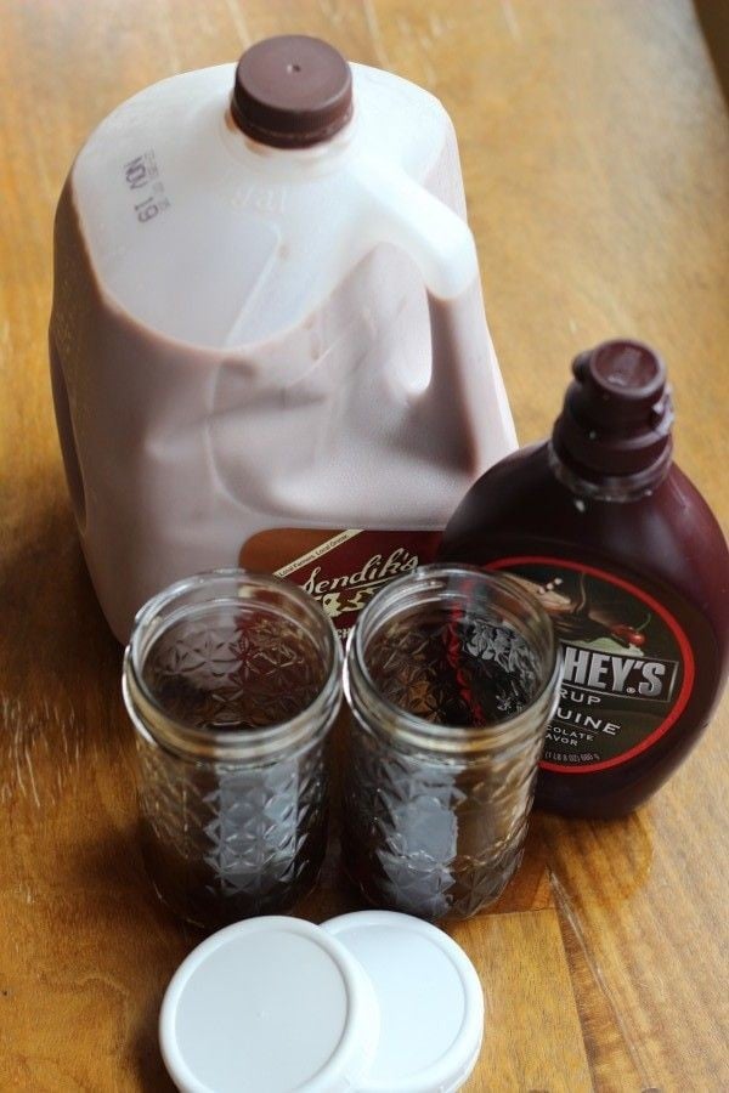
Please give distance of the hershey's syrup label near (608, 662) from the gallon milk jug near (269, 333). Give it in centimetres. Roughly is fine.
It comes to 16 cm.
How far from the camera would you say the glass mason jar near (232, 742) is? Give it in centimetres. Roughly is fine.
Looks like 79 cm.
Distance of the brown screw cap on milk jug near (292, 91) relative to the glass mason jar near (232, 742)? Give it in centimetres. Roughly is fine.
Best guess: 21 cm.
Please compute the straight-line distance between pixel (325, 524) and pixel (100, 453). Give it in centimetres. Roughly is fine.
roughly 8 cm
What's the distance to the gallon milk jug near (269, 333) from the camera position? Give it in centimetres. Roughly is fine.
80 cm from the camera.
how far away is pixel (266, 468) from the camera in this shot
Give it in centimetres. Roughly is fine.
That's 84 cm.
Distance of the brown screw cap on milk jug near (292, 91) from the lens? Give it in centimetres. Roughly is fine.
The depth is 80 cm.
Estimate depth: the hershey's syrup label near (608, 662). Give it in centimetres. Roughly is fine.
That's 84 cm.
